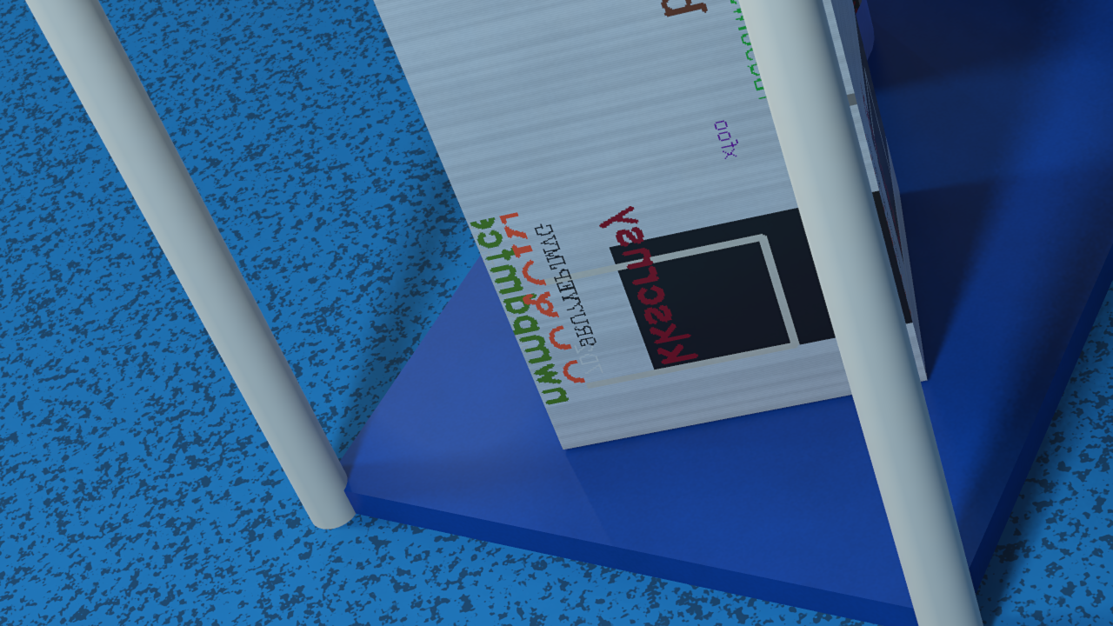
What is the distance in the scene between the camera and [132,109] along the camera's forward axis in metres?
0.426

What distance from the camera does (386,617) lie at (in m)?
0.480

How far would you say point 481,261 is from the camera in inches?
21.53

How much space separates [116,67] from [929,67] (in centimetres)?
22.1

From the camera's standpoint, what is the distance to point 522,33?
1.354ft

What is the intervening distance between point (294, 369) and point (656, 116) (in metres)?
0.160

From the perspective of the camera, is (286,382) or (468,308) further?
(468,308)

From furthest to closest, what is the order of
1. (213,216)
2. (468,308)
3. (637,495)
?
(213,216) → (468,308) → (637,495)

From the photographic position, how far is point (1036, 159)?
514mm

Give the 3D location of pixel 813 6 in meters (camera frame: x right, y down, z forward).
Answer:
(0.038, -0.046, 0.326)

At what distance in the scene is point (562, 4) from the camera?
1.339 feet

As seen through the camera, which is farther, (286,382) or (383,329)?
(383,329)

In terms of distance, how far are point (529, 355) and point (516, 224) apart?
0.037 m

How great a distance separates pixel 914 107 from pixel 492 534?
154 millimetres

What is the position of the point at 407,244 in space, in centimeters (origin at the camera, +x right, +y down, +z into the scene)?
(-3.9, -1.8, 57.4)

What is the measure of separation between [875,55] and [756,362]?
0.126 metres

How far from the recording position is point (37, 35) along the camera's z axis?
71.0 centimetres

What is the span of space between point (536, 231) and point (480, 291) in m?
0.094

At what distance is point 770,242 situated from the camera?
446 mm

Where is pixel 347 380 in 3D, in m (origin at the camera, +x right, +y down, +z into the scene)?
(-0.052, 0.017, 0.541)

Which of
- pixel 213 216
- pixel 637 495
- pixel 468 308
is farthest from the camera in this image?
pixel 213 216

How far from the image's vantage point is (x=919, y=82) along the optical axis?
0.548 meters

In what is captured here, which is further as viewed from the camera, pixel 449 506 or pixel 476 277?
pixel 476 277
